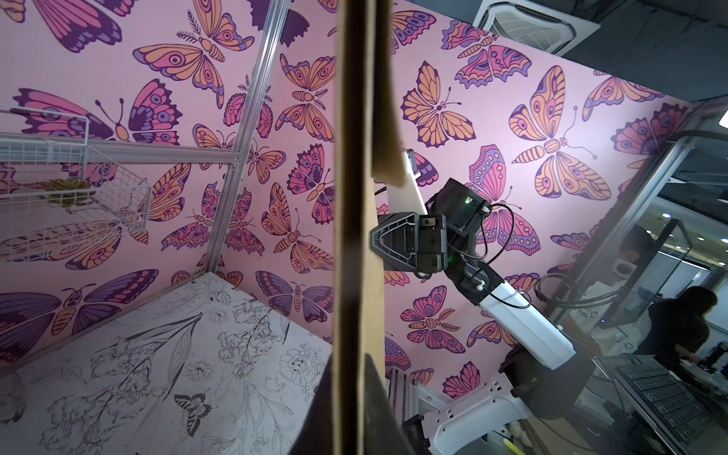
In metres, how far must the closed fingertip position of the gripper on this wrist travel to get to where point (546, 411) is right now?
0.520

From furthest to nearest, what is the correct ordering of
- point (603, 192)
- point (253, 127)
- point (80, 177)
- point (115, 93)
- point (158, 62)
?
point (253, 127) > point (603, 192) > point (158, 62) > point (115, 93) > point (80, 177)

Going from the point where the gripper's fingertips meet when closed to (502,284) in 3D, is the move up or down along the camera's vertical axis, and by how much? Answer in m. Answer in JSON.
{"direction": "down", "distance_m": 0.036}

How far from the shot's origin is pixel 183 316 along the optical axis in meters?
0.705

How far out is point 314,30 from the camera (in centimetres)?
71.4

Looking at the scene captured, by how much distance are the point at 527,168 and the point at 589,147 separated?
13.7cm

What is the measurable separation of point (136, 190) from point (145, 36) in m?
0.296

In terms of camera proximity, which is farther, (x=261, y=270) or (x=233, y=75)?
(x=261, y=270)

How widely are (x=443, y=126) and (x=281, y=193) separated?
0.520 metres

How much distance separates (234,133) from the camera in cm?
78.7

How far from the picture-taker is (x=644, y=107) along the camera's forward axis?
58.4cm

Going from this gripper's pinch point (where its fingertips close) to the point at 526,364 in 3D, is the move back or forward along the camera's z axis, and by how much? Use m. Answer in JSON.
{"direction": "forward", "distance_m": 0.353}

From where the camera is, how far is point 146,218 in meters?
0.625

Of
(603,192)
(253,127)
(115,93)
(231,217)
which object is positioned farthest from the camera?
(231,217)

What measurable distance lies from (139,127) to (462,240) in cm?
65.6

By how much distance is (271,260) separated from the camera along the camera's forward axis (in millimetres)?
891

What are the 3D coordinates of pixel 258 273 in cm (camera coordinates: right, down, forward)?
(-33.4, 16.9, 91.5)

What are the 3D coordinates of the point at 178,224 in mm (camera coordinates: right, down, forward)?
(-501, 4, 740)

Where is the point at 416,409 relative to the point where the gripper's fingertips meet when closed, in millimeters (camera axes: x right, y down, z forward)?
(188, 458, 647)

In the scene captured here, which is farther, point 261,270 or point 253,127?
point 261,270

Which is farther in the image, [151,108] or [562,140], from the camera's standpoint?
[562,140]

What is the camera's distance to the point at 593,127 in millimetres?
612

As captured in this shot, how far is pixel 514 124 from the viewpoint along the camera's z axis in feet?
2.130

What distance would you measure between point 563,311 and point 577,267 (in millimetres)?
112

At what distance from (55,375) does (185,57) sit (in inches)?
25.35

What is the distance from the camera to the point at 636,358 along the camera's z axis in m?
0.573

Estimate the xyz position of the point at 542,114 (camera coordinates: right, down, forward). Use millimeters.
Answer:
(470, -251, 631)
